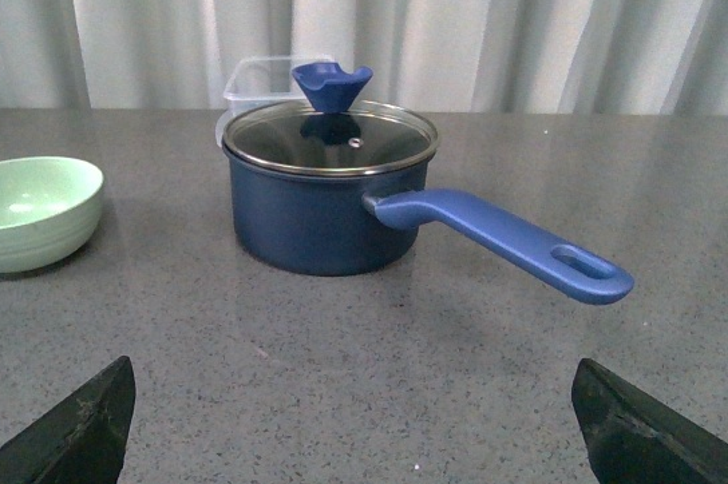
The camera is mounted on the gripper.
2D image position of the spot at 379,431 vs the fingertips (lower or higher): Lower.
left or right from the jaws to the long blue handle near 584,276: Right.
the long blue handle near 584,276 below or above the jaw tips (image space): Above.
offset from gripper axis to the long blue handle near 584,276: 119 millimeters right, then 58 millimeters down.
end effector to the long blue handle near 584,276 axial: 125 millimeters.
